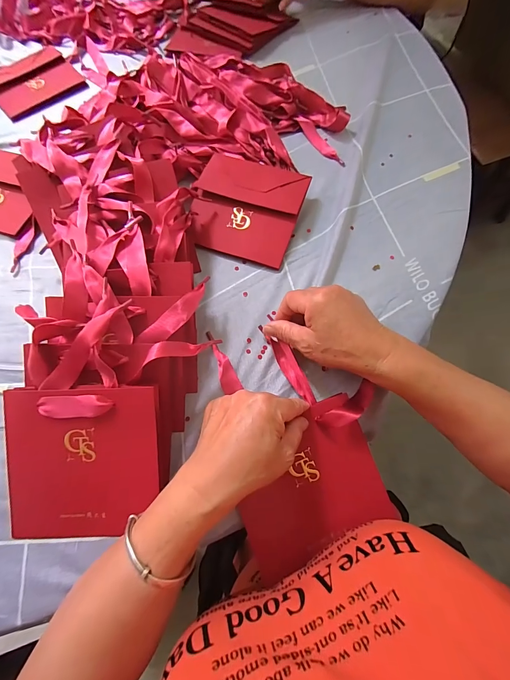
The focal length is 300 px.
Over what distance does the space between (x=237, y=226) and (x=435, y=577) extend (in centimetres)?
38.7

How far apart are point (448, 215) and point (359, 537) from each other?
41.4 cm

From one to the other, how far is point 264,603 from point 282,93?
622mm

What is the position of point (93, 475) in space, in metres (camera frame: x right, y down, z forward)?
(-0.147, 0.124, 0.276)

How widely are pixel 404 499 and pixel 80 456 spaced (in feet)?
3.950

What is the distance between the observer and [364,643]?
19.0 cm

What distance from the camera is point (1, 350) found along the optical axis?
351 mm

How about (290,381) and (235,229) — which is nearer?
(290,381)

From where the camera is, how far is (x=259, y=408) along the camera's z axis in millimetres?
238

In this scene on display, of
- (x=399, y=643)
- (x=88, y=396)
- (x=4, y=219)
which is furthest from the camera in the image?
(x=4, y=219)

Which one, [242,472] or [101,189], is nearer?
[242,472]

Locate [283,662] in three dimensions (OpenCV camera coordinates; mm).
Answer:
(18, 204, 192)

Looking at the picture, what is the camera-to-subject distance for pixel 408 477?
1.113 metres

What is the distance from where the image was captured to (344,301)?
0.917ft

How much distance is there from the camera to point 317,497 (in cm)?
29.1

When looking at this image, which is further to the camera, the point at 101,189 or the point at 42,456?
the point at 101,189

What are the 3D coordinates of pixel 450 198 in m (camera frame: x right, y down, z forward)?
(0.276, -0.200, 0.428)

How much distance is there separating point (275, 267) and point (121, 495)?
293 millimetres

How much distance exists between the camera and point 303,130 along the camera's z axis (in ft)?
1.535

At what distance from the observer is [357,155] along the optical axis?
44.3 cm

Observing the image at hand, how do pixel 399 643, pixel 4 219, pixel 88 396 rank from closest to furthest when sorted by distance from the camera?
pixel 399 643 < pixel 88 396 < pixel 4 219

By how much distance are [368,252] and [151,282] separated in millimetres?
269

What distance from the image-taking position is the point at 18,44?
0.597m
